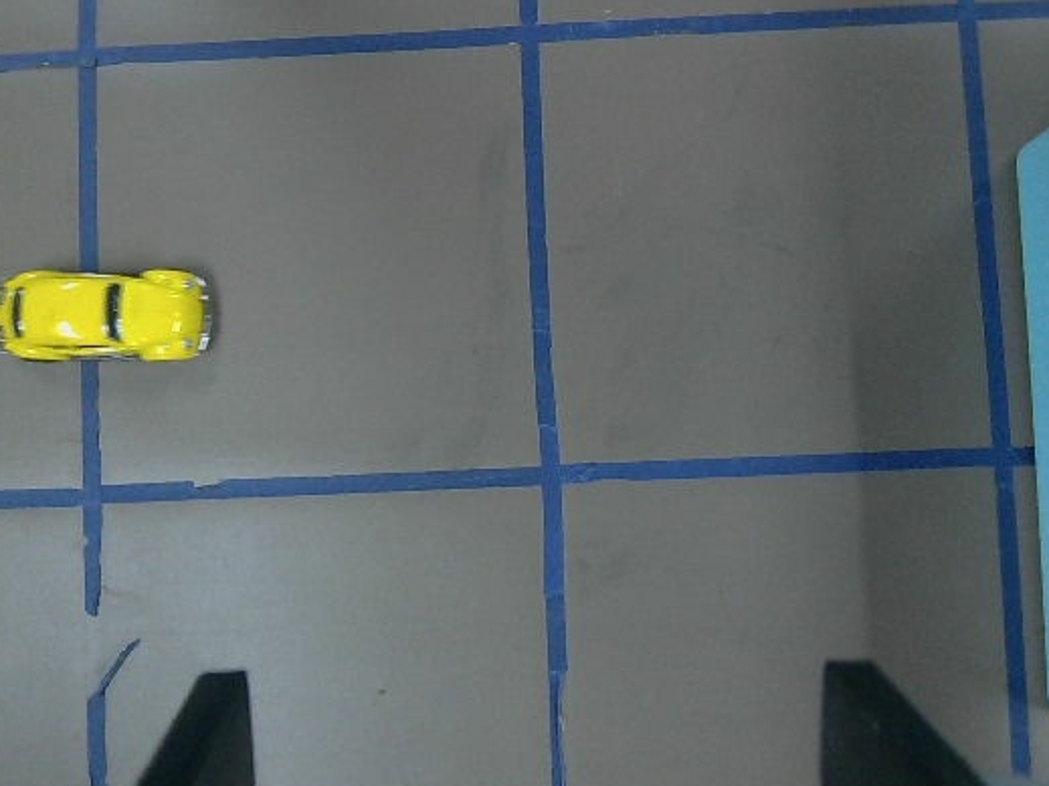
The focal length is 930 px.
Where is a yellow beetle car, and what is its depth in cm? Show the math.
Position in the image: (55, 316)
Endpoints: (102, 275), (102, 358)
Apparent size = 358 − 275 = 83 px
Actual size ≈ 4.3 cm
Depth = focal length × actual size / apparent size = 930 × 4.3 / 83 = 48.2 cm
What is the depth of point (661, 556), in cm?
49.6
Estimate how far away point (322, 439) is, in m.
0.50
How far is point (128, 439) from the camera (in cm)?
50.8
